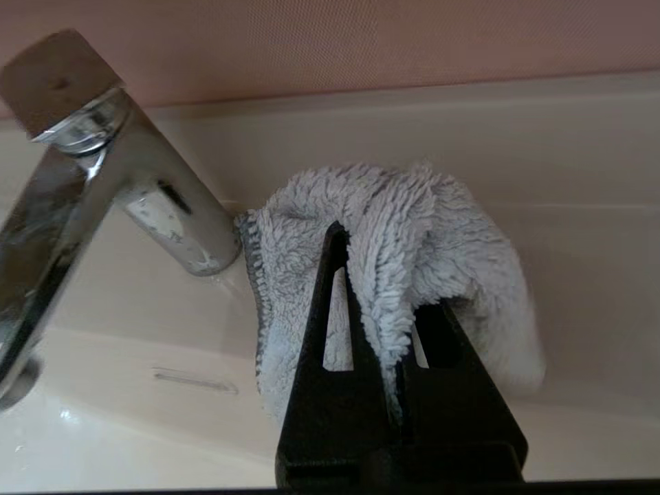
Of pixel (66,454) and the chrome tap at (72,214), the one sitting further away is pixel (66,454).
Of pixel (152,107) and pixel (578,454), the one sitting further away is pixel (152,107).
Of pixel (27,366) and pixel (496,205), the one sitting further away is pixel (496,205).
Of pixel (76,236) and pixel (299,267), the one sitting further away is pixel (76,236).
